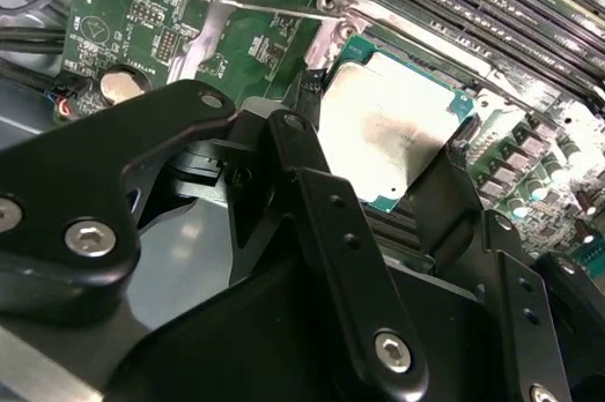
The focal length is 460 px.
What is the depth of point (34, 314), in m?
0.060
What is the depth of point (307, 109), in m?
0.136
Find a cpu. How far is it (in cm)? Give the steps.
Pixel: (392, 132)
Edges: (336, 72), (429, 162)
Size in pixels = sqrt((429 - 336)^2 + (162 - 72)^2) = 129 px
Actual size ≈ 4.4 cm
Depth = focal length * actual size / size in pixels = 460 * 4.4 / 129 = 15.7 cm
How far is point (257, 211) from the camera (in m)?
0.109
